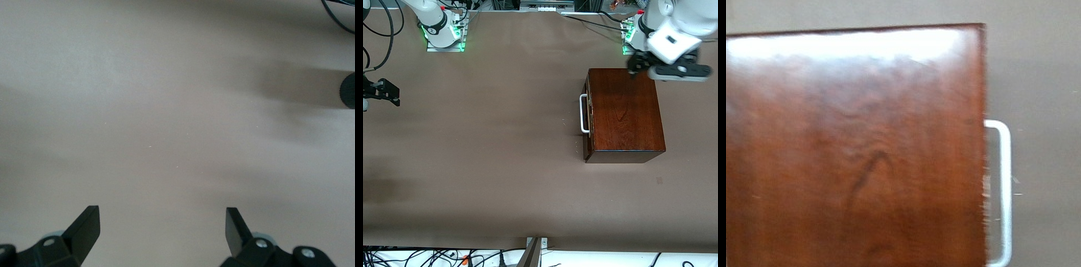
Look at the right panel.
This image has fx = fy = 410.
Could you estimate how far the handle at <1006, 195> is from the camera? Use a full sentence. The camera is separated from the handle at <1006, 195> by 595 mm.
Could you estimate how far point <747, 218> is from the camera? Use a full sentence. The camera is separated from point <747, 218> by 376 mm.
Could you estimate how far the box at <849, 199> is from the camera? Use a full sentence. The camera is separated from the box at <849, 199> by 379 mm.
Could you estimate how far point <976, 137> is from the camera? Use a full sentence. The camera is separated from point <976, 137> by 380 mm.
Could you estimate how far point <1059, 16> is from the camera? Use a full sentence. The camera is separated from point <1059, 16> by 585 mm.
